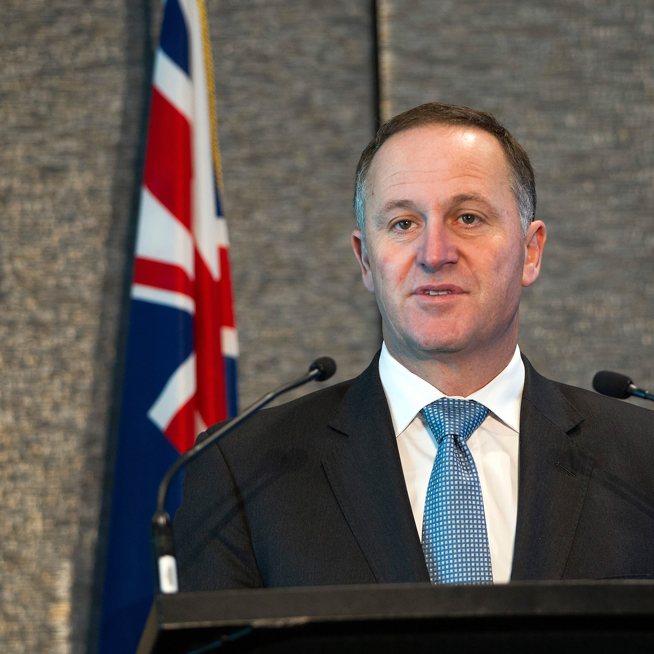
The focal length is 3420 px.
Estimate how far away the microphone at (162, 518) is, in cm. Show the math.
Edges: (327, 357), (157, 592)
Actual size parallel to the image plane ≈ 24.5 cm
Size in the image = √((327 - 157)² + (592 - 357)²) = 290 px
Distance from the camera = focal length × actual size / size in the image = 3420 × 24.5 / 290 = 288.9 cm
